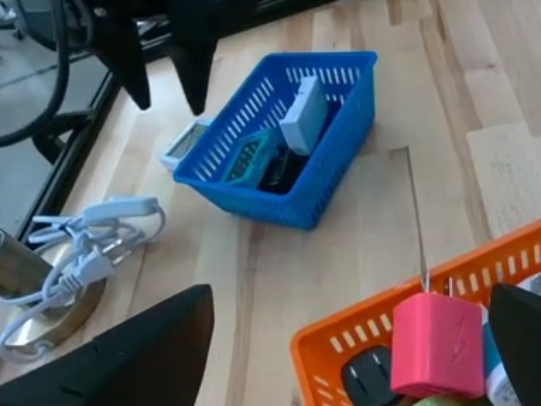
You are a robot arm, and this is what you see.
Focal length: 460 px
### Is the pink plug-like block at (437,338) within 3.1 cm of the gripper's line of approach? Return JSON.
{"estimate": false}

